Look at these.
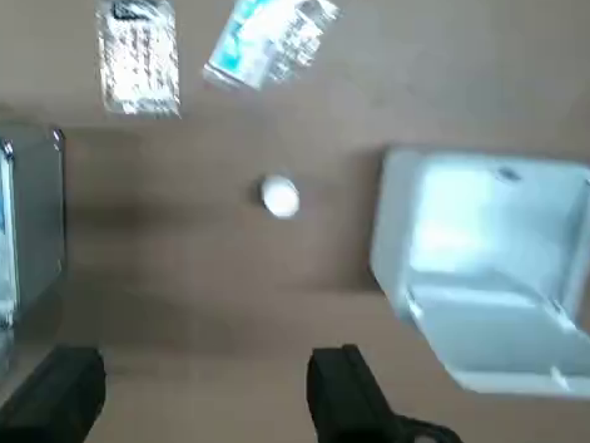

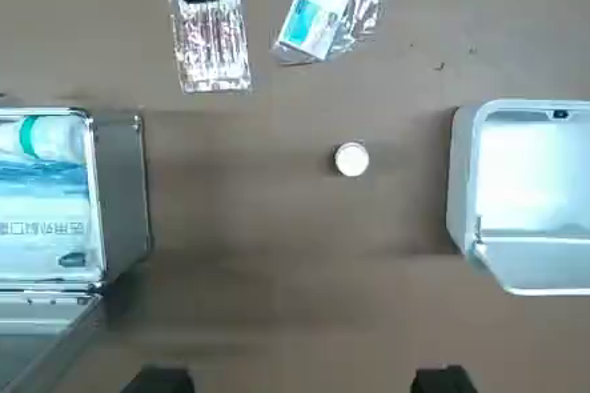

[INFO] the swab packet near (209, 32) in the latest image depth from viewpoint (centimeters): 52.6
